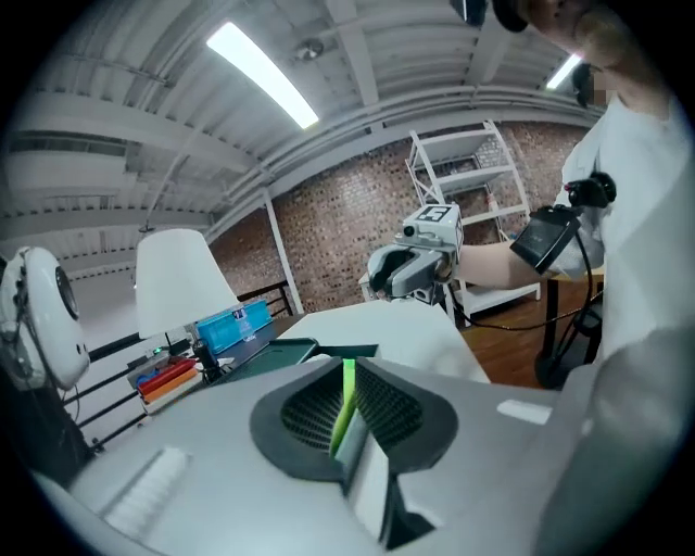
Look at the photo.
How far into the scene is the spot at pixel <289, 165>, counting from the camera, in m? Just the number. 2.3
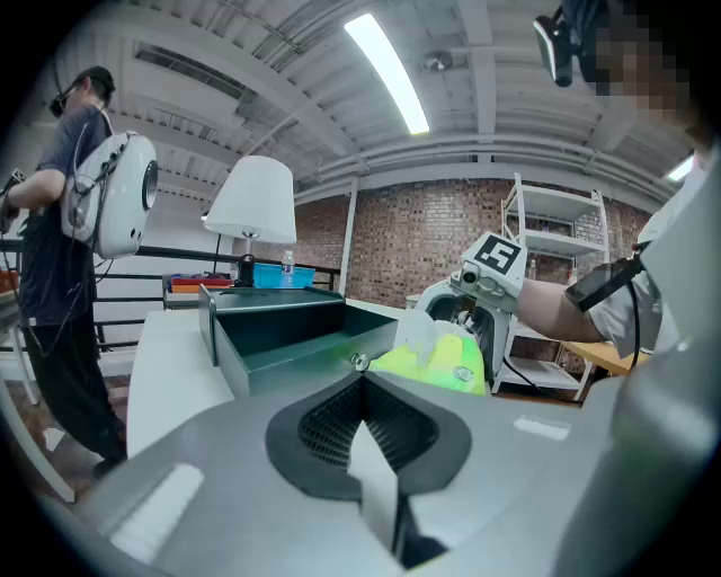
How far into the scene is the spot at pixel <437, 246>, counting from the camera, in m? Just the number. 2.1
